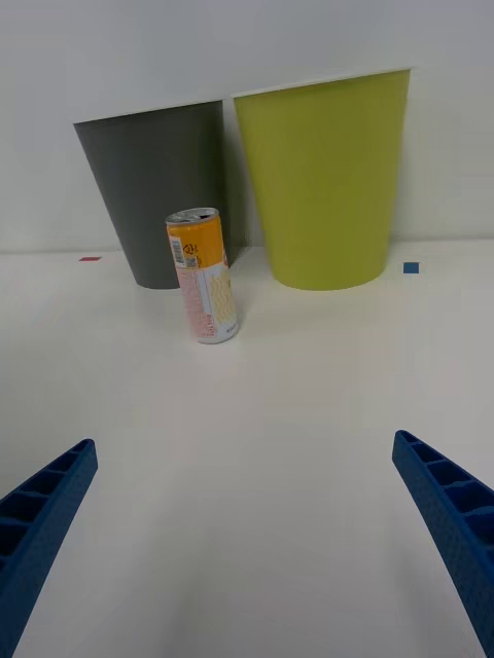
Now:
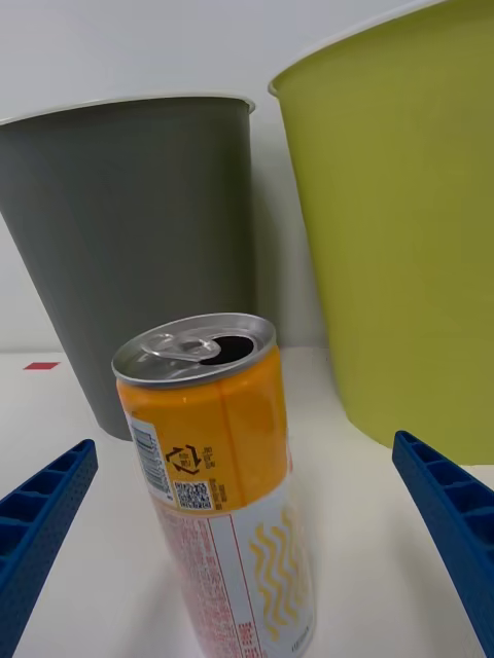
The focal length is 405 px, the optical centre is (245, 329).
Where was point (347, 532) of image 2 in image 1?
[257, 311]
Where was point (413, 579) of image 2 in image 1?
[278, 320]
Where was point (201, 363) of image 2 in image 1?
[193, 220]
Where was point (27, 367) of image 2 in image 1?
[80, 259]
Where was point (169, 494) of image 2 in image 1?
[183, 263]
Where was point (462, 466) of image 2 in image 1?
[318, 291]
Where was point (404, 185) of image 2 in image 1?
[280, 156]
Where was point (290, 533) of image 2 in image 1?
[224, 284]
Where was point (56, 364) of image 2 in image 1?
[100, 257]
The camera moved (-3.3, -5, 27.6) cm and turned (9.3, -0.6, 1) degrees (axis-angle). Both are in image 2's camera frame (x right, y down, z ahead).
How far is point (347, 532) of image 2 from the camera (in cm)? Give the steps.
In image 1: (257, 311)
Lens distortion: small
Without the rotation = (257, 311) rotated by (-9.3, 0.6, -1) degrees = (262, 377)
Shift in y = 377 - 532 = -155 px
Pixels from centre = 377 - 329 = 48 px
Depth = (focal length * move down - pixels from centre * move ahead) / shift = (405 * (-5) - 48 * 27.6) / (-155) = (-2025 - 1324.8) / (-155) = -3349.8 / (-155) = 21.6 cm
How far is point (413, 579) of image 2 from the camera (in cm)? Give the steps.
In image 1: (278, 320)
Lens distortion: small
Without the rotation = (278, 320) rotated by (-9.3, 0.6, -1) degrees = (283, 386)
Shift in y = 386 - 579 = -193 px
Pixels from centre = 386 - 329 = 57 px
Depth = (focal length * move down - pixels from centre * move ahead) / shift = (405 * (-5) - 57 * 27.6) / (-193) = (-2025 - 1573.2) / (-193) = -3598.2 / (-193) = 18.6 cm
